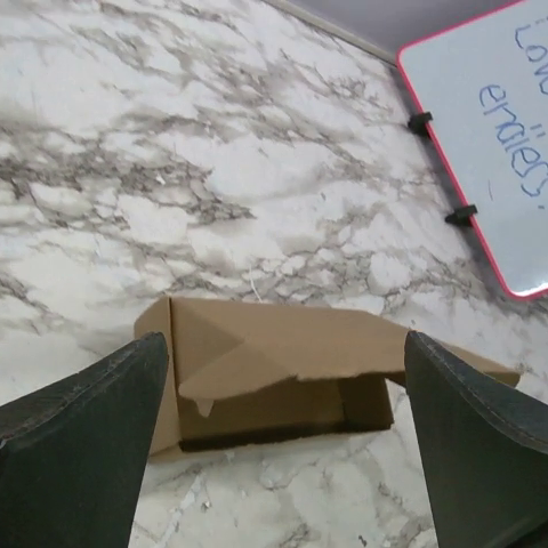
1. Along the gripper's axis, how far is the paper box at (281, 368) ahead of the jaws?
roughly 1.2 inches
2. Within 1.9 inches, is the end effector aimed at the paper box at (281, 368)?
no
